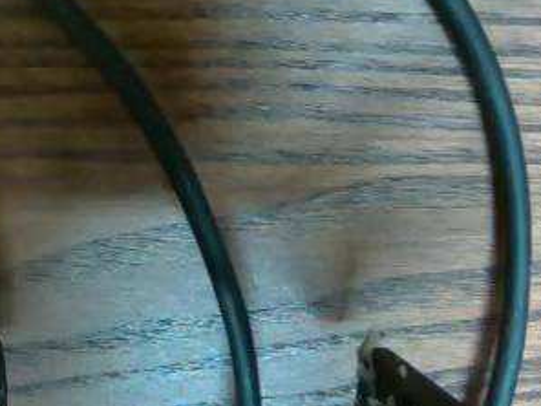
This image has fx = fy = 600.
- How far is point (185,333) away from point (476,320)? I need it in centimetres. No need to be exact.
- 5 cm
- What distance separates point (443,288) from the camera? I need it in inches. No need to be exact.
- 4 in
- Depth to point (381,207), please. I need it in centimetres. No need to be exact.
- 10 cm
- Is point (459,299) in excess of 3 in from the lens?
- yes
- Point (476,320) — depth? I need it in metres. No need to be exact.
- 0.11 m
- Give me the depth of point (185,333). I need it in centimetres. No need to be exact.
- 11 cm
